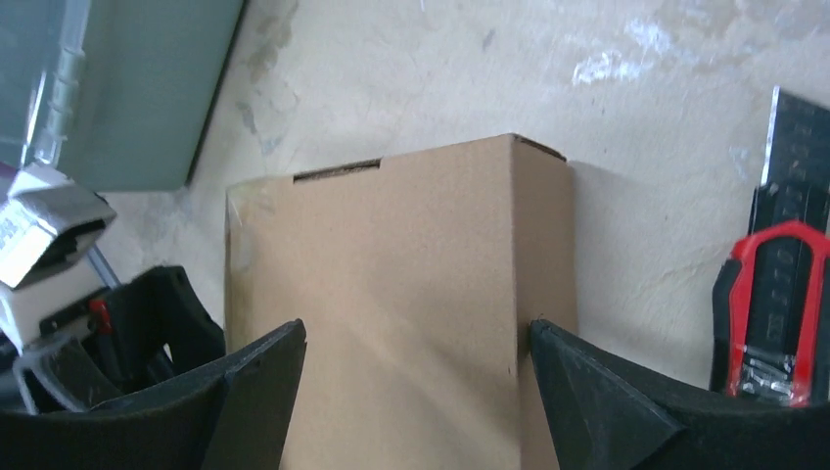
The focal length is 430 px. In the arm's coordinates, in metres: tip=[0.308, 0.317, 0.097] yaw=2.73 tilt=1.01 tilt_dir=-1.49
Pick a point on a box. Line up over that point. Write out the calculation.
Box: pixel (407, 249)
Where the gripper would land: (443, 310)
Offset right in the picture: about -0.017 m
Offset up in the picture: about 0.023 m
Picture right, in the arm's axes = (cos(yaw), sin(yaw)) = (cos(2.73), sin(2.73)) = (-0.916, 0.400)
Picture up, in the arm's axes = (-sin(yaw), cos(yaw)) = (-0.400, -0.916)
Move = offset right * picture right + offset up * picture up = -0.017 * (-0.916, 0.400) + 0.023 * (-0.400, -0.916) = (0.006, -0.028) m
Target = tip + move = (0.308, 0.317) + (0.006, -0.028) = (0.314, 0.289) m
Distance to move = sqrt(0.006^2 + (-0.028)^2) = 0.029 m
Lined up already (within 0.02 m)? 0.029 >= 0.02, so no
